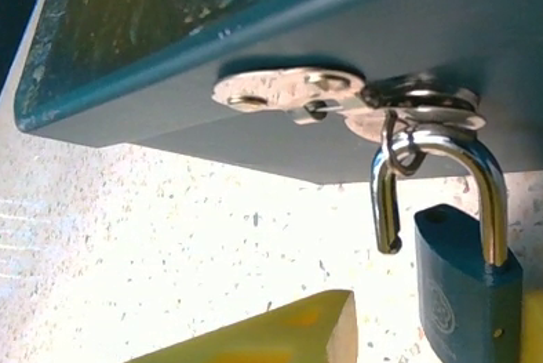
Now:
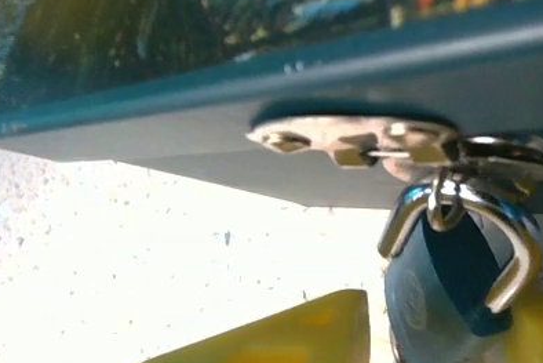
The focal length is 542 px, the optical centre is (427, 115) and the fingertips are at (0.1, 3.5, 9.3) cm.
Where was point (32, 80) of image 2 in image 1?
[62, 75]
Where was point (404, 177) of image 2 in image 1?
[372, 137]
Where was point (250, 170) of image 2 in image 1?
[253, 146]
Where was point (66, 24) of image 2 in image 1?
[85, 26]
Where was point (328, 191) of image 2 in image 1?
[323, 161]
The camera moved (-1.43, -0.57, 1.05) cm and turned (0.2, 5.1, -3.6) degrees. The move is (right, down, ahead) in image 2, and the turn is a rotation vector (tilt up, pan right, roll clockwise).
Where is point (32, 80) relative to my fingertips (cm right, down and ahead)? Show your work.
Match in image 1: (62, 75)
Lens distortion: small
With the camera's turn undone = (62, 75) rotated by (-0.2, -5.1, 3.6) degrees = (-9, 48)
Disparity in x = -9 - 32 = -41 px
Pixels from centre = -9 - 427 = -436 px
Depth = (focal length · move right - pixels from centre · move ahead) / disparity = (542 · (-1.43) - (-436) · 1.05) / (-41) = (-775.06 - (-457.8)) / (-41) = -317.26 / (-41) = 7.7 cm
Right of the camera = (x - centre x) · depth / focal length = (32 - 427) · 7.7 / 542 = -5.6 cm
Down from the camera = (y - centre y) · depth / focal length = (80 - 115) · 7.7 / 542 = -0.5 cm
From the fingertips = (right, down, depth) - fingertips = (-5.6, -0.5, 7.7) - (0.1, 3.5, 9.3) = (-5.7, -4.0, -1.6) cm
Between the fingers? no
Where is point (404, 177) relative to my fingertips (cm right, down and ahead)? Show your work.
Match in image 1: (372, 137)
Lens distortion: small
With the camera's turn undone = (372, 137) rotated by (-0.2, -5.1, 3.6) degrees = (321, 134)
Disparity in x = 321 - 404 = -83 px
Pixels from centre = 321 - 427 = -106 px
Depth = (focal length · move right - pixels from centre · move ahead) / disparity = (542 · (-1.43) - (-106) · 1.05) / (-83) = (-775.06 - (-111.3)) / (-83) = -663.76 / (-83) = 8.0 cm
Right of the camera = (x - centre x) · depth / focal length = (404 - 427) · 8.0 / 542 = -0.3 cm
Down from the camera = (y - centre y) · depth / focal length = (177 - 115) · 8.0 / 542 = 0.9 cm
From the fingertips = (right, down, depth) - fingertips = (-0.3, 0.9, 8.0) - (0.1, 3.5, 9.3) = (-0.4, -2.6, -1.3) cm
Between the fingers? no
